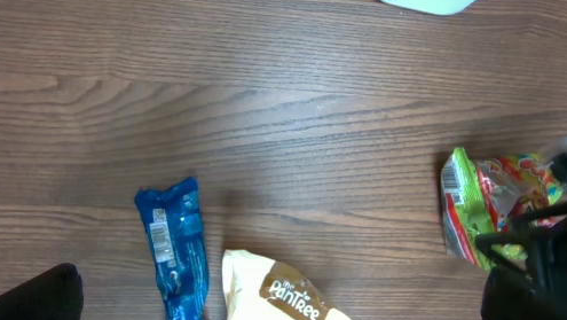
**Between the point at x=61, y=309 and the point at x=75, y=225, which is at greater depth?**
The point at x=75, y=225 is the more distant one.

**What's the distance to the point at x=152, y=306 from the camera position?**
About 37.7 centimeters from the camera.

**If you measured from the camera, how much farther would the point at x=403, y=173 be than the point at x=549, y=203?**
I'd say 6.4 centimeters.

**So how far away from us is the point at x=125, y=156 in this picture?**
Estimated at 36.2 centimeters.

